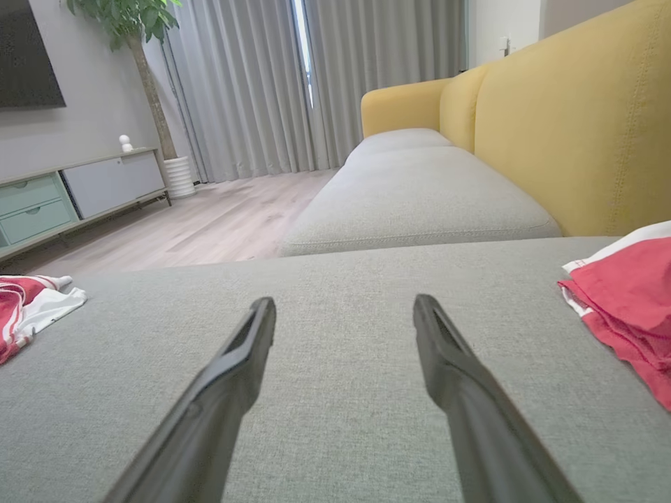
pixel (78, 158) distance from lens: 2.61 meters.
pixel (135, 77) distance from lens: 3.26 meters.
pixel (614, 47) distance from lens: 0.53 meters.
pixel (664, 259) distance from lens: 0.26 meters.
